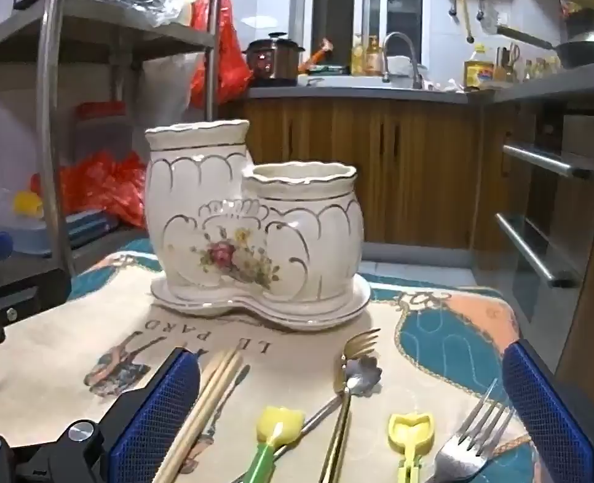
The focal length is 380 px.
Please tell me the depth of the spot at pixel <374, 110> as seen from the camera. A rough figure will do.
60 inches
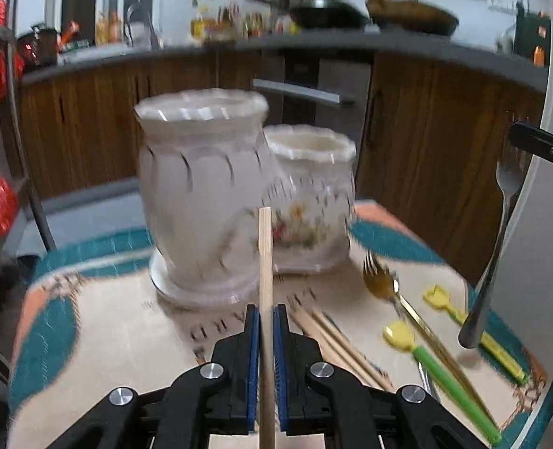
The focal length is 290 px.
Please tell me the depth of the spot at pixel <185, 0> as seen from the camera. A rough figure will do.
59 inches
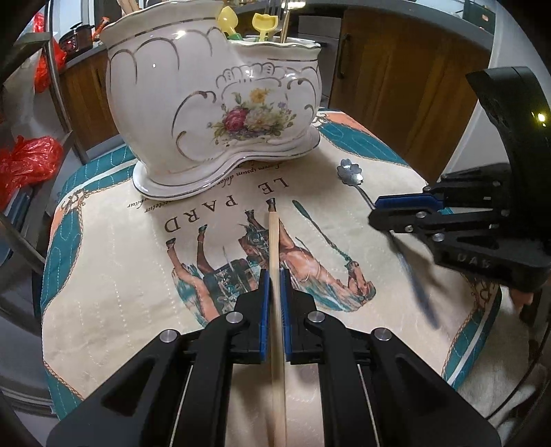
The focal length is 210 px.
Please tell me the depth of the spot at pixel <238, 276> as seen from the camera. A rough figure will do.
5 inches
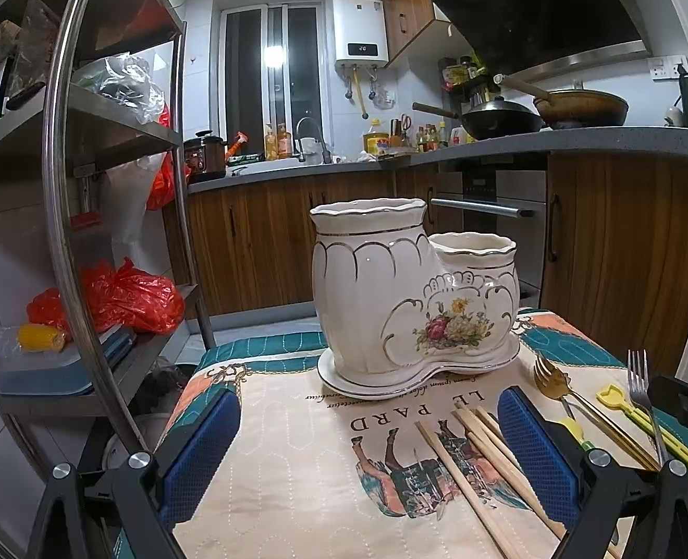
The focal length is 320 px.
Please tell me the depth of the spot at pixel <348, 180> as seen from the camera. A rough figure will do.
62 inches
